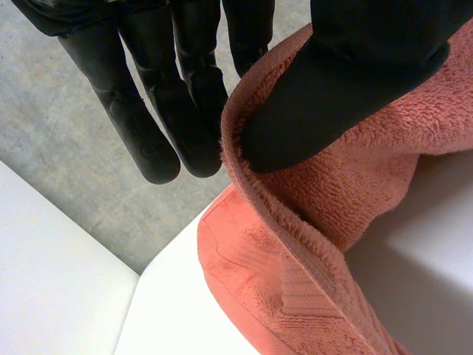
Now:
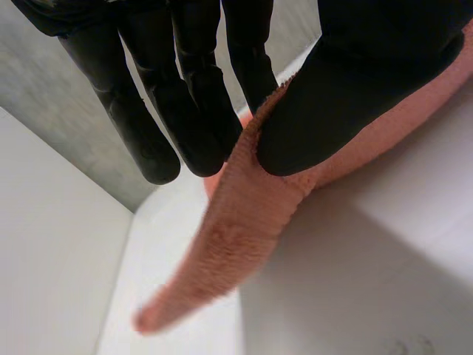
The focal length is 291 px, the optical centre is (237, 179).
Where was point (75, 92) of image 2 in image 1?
[84, 152]
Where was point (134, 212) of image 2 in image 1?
[140, 274]
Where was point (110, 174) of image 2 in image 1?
[116, 234]
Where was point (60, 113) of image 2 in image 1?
[69, 173]
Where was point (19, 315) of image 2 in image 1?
out of view
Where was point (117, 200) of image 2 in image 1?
[121, 261]
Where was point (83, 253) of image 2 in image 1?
[76, 328]
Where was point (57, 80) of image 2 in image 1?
[67, 141]
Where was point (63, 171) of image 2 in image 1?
[66, 233]
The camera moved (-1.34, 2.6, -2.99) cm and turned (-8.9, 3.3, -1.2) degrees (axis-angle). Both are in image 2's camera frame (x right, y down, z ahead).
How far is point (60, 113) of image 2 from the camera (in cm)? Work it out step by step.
In image 1: (69, 173)
Lens distortion: small
Without the rotation = (69, 173) rotated by (8.9, -3.3, 1.2) degrees = (43, 122)
Disparity in x = 43 - 60 = -17 px
Pixels from centre = 43 - 237 = -194 px
Depth = (focal length * move right - pixels from centre * move ahead) / disparity = (291 * (-1.34) - (-194) * (-2.99)) / (-17) = (-389.94 - 580.06) / (-17) = -970 / (-17) = 57.1 cm
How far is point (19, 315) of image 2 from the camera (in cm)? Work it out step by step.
In image 1: out of view, so can't triangulate
Depth: about 30.7 cm
